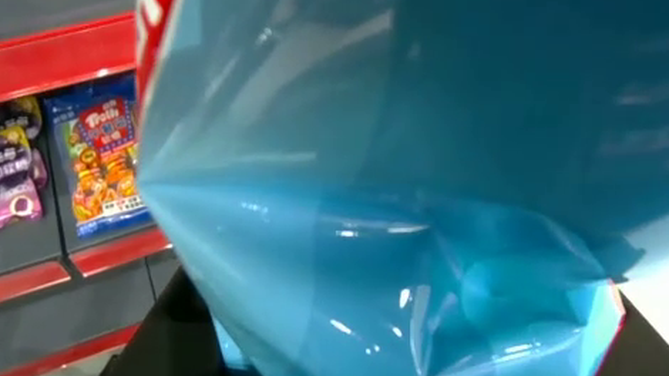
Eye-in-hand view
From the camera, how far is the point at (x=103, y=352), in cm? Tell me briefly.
Along the camera's viewing axis, the point at (x=103, y=352) is 102.4 centimetres out.
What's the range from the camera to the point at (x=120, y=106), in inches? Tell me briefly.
The point at (x=120, y=106) sits 28.9 inches from the camera.
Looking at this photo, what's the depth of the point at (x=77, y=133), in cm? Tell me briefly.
The point at (x=77, y=133) lies at roughly 71.6 centimetres from the camera.
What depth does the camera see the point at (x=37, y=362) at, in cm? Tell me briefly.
From the viewpoint of this photo, the point at (x=37, y=362) is 96.3 centimetres away.
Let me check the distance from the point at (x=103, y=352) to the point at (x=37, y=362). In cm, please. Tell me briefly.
The Euclidean distance from the point at (x=103, y=352) to the point at (x=37, y=362) measures 12.4 centimetres.
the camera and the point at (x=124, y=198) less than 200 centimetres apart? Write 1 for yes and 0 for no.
1
